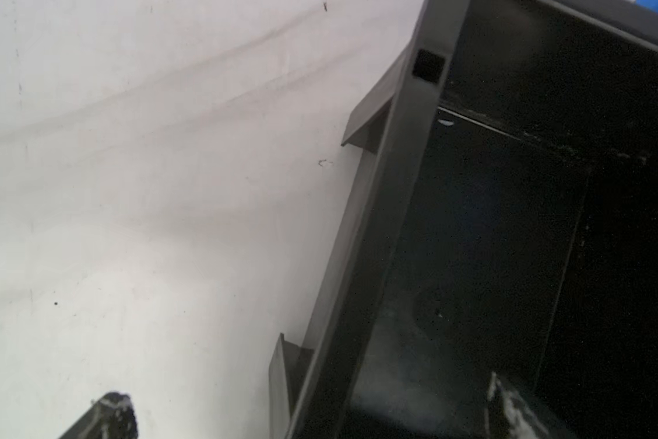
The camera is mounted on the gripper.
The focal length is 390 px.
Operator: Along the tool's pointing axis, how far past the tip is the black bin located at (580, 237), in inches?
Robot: 3.0 inches
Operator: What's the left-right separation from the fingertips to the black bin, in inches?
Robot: 4.9 inches to the right
